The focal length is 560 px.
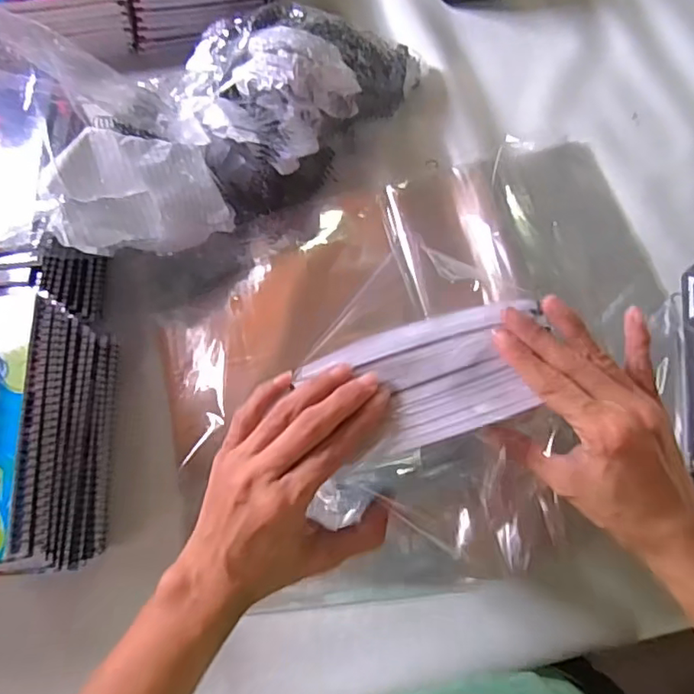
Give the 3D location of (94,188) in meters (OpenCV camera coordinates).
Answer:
(-0.216, -0.137, 0.482)

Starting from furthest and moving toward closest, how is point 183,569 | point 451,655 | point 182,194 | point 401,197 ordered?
1. point 401,197
2. point 182,194
3. point 451,655
4. point 183,569

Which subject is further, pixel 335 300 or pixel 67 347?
pixel 335 300

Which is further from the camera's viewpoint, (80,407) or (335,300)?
(335,300)

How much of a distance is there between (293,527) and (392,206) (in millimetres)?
380

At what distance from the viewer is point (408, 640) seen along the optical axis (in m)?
0.47

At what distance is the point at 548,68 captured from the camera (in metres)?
0.62

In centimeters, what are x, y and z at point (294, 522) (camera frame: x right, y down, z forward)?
(-2.7, 9.0, 30.0)

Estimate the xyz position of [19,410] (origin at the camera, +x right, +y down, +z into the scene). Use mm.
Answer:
(-243, 45, 431)

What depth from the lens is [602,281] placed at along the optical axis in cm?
52.7

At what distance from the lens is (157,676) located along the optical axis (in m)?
0.30

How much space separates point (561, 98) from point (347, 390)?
49.0 centimetres

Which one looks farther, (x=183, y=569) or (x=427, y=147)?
(x=427, y=147)

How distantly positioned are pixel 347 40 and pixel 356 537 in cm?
47.0

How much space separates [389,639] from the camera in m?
0.47

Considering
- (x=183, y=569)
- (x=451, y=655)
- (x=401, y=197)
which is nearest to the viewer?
(x=183, y=569)

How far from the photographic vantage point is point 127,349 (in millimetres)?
559

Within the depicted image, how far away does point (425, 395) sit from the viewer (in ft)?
1.06

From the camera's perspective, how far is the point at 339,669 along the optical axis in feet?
1.50

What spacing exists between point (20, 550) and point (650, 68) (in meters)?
0.76

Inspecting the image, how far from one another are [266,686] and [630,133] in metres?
0.63

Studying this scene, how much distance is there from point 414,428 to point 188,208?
31.8cm

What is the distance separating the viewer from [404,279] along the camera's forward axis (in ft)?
1.83
